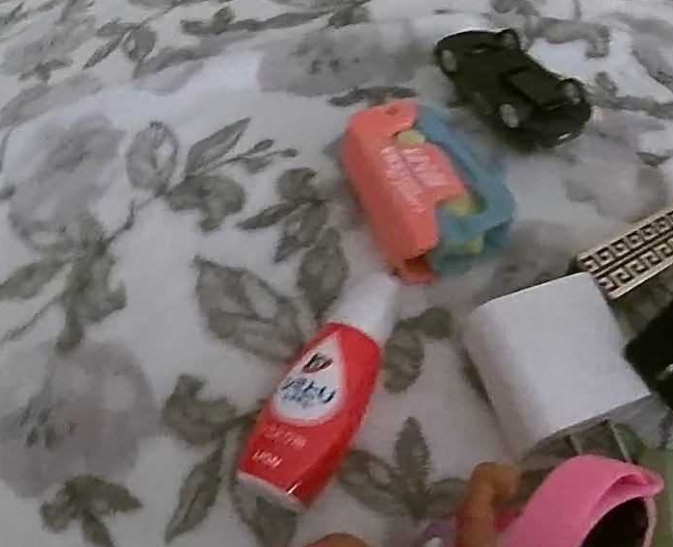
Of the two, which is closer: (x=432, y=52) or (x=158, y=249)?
(x=158, y=249)

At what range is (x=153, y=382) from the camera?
189 millimetres

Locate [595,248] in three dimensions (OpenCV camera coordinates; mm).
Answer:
(83, -11, 181)

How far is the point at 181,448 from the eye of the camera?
0.175m

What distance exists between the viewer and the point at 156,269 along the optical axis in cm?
21.5

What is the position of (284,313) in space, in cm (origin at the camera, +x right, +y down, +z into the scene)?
(-1.7, 1.3, 19.5)

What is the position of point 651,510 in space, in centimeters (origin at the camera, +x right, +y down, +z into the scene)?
(8.1, 5.9, 12.8)

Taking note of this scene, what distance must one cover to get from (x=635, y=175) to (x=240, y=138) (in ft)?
0.536

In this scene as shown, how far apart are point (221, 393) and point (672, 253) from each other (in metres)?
0.156

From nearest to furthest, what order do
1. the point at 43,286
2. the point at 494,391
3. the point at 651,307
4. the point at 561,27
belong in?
the point at 494,391 < the point at 651,307 < the point at 43,286 < the point at 561,27

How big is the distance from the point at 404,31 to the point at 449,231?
12.8 centimetres

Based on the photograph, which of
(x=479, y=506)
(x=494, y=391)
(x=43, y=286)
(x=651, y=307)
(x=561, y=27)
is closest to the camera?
(x=479, y=506)

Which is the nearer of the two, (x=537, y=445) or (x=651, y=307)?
(x=537, y=445)

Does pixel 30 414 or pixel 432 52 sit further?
pixel 432 52

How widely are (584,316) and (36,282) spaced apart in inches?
7.99

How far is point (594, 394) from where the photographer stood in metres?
0.143

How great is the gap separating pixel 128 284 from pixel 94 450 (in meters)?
0.063

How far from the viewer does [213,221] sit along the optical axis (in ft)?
0.734

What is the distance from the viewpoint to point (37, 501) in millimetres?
170

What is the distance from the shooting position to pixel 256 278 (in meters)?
0.206

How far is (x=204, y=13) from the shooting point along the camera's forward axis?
319mm

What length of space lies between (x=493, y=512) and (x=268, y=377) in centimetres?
8.1

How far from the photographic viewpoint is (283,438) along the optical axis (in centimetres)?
15.3
